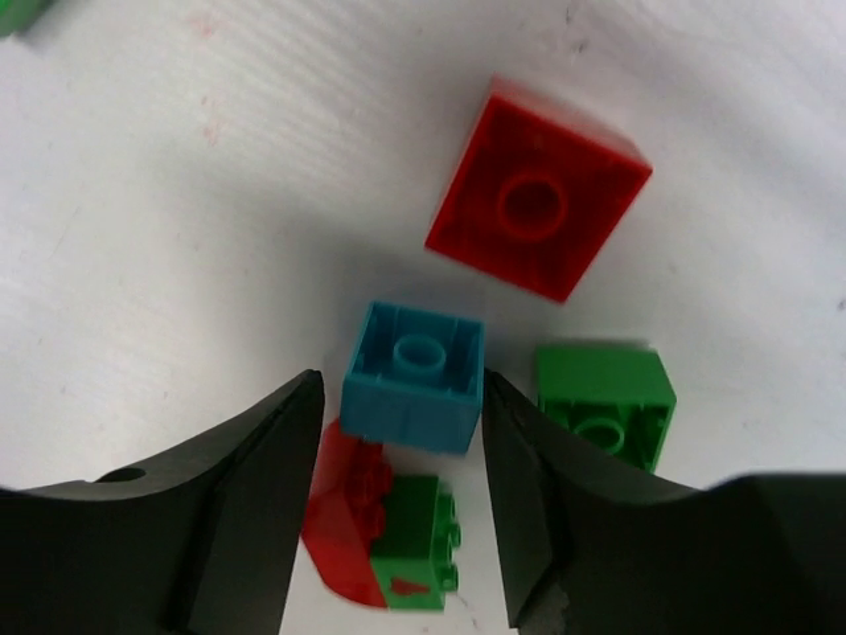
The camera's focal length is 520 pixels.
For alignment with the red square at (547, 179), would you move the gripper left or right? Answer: Right.
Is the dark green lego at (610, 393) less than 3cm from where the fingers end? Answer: no
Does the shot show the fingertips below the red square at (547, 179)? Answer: Yes.
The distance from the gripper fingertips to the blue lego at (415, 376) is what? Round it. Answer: approx 0.03m
